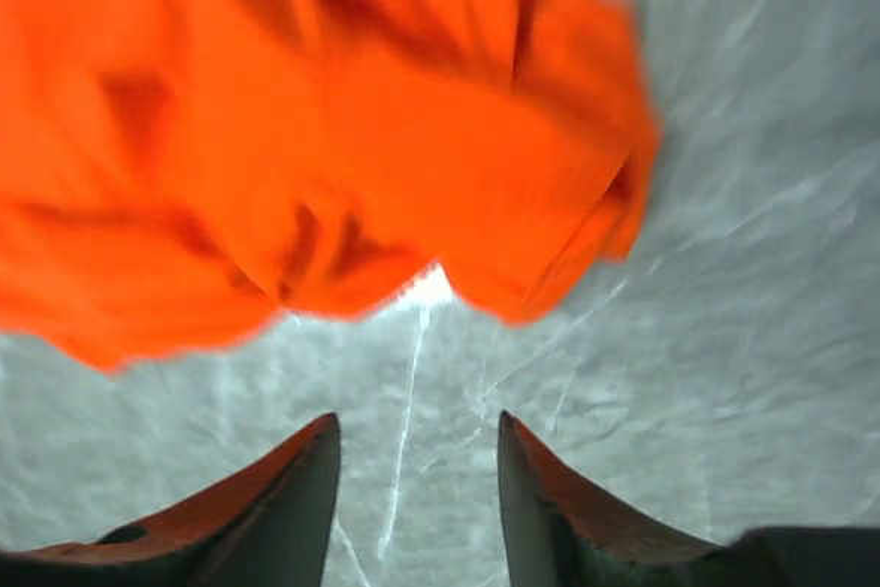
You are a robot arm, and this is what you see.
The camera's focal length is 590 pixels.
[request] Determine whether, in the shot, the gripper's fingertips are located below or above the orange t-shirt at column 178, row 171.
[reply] In the shot, the gripper's fingertips are below the orange t-shirt at column 178, row 171.
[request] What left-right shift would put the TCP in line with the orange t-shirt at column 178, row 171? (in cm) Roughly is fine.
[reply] Around 10 centimeters to the left.
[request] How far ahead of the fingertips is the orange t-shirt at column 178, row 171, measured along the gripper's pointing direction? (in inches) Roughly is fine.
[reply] 5 inches from the fingertips.
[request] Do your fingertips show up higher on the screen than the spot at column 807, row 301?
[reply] No.
